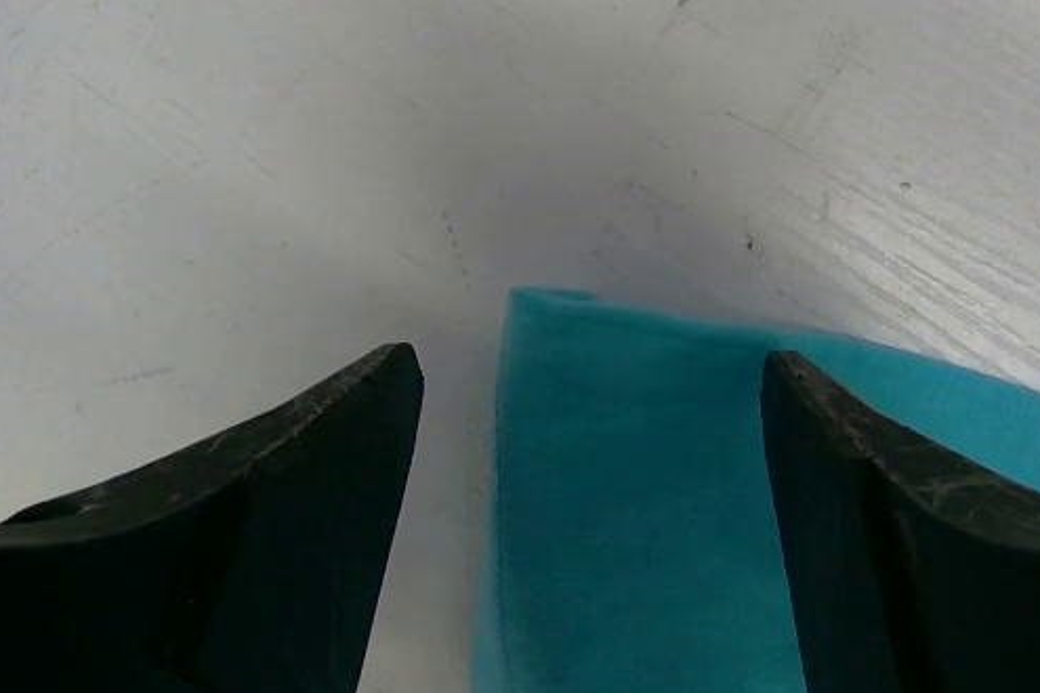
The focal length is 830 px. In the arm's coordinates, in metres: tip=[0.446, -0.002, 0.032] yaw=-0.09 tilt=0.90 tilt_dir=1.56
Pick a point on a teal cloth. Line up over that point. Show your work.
Teal cloth: pixel (637, 645)
Where the gripper would land: (595, 359)
Error right in the picture ≈ 0.007 m
Error up in the picture ≈ -0.059 m
Picture right, in the arm's axes = (cos(yaw), sin(yaw)) = (cos(-0.09), sin(-0.09)) = (0.996, -0.090)
Picture up, in the arm's axes = (-sin(yaw), cos(yaw)) = (0.090, 0.996)
Move = error right × picture right + error up × picture up = 0.007 × (0.996, -0.090) + (-0.059) × (0.090, 0.996) = (0.002, -0.059) m
Goal = tip + move = (0.446, -0.002) + (0.002, -0.059) = (0.448, -0.061) m
Length of the move = √(0.002² + (-0.059)²) = 0.059 m
Lined up to begin with (within 0.02 m)? 0.059 ≥ 0.02, so no
